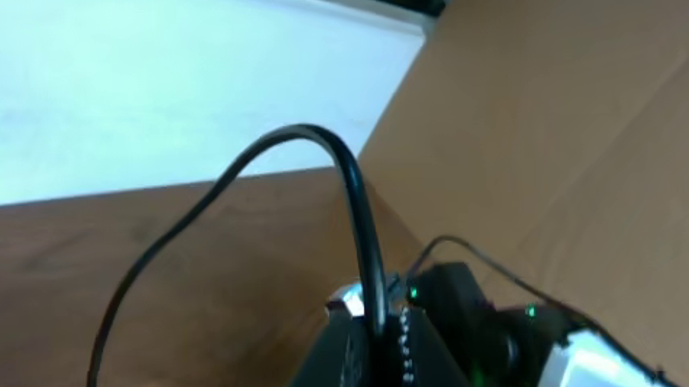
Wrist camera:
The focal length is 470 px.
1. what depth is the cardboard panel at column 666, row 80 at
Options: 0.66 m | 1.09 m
0.66 m
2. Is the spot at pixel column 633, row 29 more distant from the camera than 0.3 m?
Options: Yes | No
Yes
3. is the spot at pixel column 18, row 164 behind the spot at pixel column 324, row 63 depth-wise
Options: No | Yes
No
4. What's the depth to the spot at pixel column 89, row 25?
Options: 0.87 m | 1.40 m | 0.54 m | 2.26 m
0.54 m
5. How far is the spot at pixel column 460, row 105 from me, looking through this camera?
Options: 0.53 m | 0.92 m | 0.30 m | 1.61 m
0.92 m
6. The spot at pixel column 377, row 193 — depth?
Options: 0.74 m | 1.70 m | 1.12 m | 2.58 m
1.12 m
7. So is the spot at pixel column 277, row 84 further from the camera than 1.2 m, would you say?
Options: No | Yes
No
